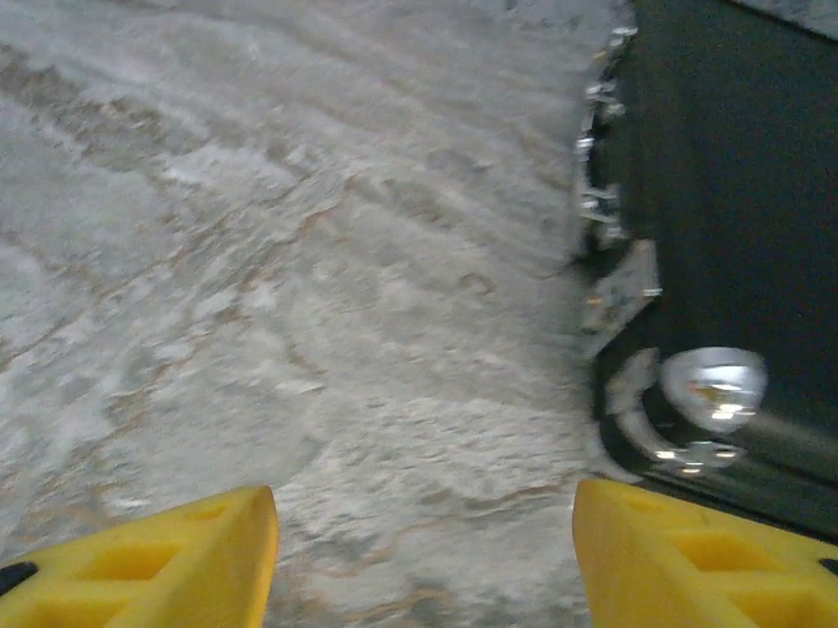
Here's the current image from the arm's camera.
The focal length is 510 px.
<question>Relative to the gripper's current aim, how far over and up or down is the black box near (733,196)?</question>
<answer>4.0 inches right, 1.4 inches up</answer>
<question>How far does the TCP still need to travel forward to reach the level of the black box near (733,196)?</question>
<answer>About 3.8 inches</answer>
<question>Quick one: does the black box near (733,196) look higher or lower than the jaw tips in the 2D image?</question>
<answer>Higher</answer>
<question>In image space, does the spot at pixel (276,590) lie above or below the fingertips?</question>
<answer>Below</answer>
